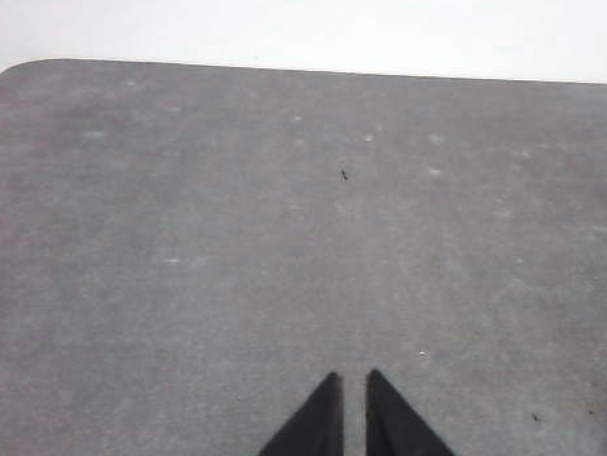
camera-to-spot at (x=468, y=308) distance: 338 mm
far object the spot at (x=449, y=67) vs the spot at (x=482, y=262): the spot at (x=449, y=67)
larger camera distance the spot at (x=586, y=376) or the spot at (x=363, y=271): the spot at (x=363, y=271)
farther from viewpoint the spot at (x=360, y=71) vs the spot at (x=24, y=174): the spot at (x=360, y=71)
